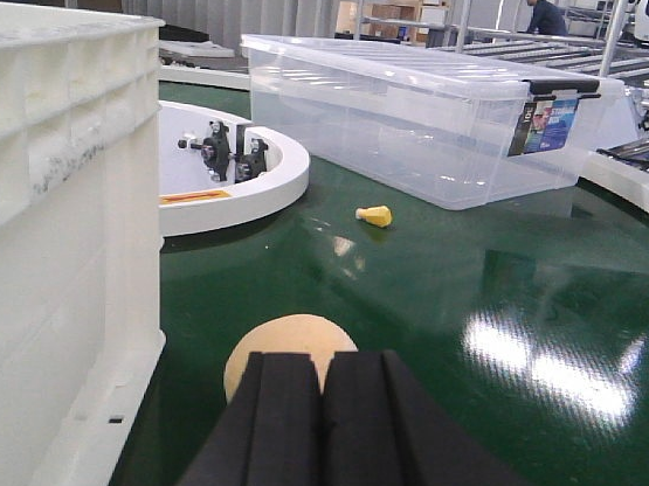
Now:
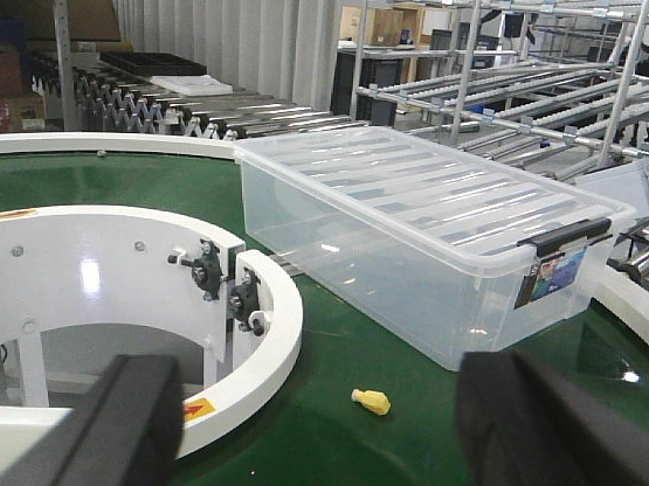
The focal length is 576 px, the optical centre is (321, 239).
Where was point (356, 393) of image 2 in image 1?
[359, 211]
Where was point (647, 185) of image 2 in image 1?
[635, 111]
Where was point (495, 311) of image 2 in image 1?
[490, 147]
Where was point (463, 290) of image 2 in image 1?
[459, 119]
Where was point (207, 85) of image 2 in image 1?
[209, 48]
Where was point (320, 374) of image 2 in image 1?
[326, 204]
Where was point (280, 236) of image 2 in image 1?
[285, 123]
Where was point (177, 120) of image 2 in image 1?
hidden
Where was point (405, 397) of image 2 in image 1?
[406, 220]
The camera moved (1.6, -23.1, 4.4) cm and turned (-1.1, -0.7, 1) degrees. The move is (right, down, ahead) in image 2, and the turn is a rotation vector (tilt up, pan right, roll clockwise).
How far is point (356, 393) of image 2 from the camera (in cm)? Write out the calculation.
In image 1: (359, 211)
Lens distortion: small
Without the rotation = (359, 211) rotated by (1.1, 0.7, -1) degrees = (366, 199)
Disparity in y = 199 - 393 = -194 px
Pixels from centre = 199 - 239 = -40 px
Depth = (focal length · move down - pixels from centre · move ahead) / disparity = (576 · (-23.1) - (-40) · 4.4) / (-194) = (-13305.6 - (-176)) / (-194) = -13129.6 / (-194) = 67.7 cm
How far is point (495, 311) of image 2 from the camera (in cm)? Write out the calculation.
In image 1: (490, 147)
Lens distortion: small
Without the rotation = (490, 147) rotated by (1.1, 0.7, -1) degrees = (497, 132)
Disparity in y = 132 - 311 = -179 px
Pixels from centre = 132 - 239 = -107 px
Depth = (focal length · move down - pixels from centre · move ahead) / disparity = (576 · (-23.1) - (-107) · 4.4) / (-179) = (-13305.6 - (-470.8)) / (-179) = -12834.8 / (-179) = 71.7 cm
